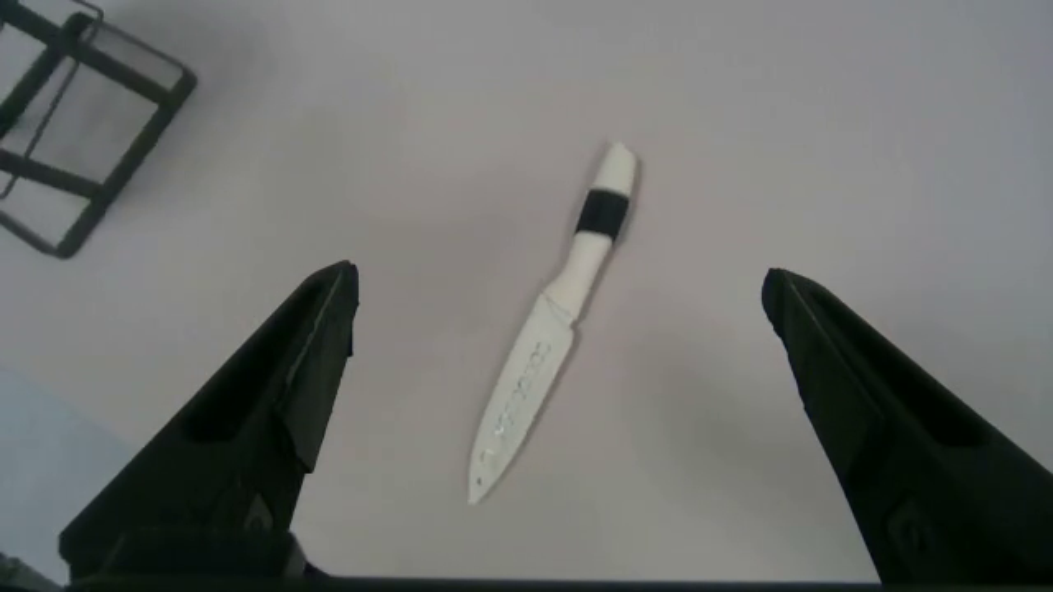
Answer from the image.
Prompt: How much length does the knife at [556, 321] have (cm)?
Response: Around 22.3 centimetres long.

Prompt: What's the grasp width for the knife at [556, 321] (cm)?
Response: I'd estimate 3.0 centimetres.

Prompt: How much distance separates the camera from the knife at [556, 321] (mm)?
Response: 308 millimetres.

